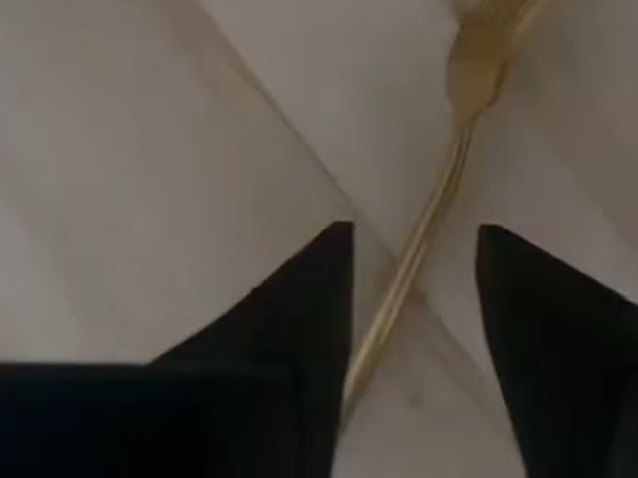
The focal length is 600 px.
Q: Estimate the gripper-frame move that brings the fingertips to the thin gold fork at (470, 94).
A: 13 millimetres right, 20 millimetres up and 42 millimetres forward
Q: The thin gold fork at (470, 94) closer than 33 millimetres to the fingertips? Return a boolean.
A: False
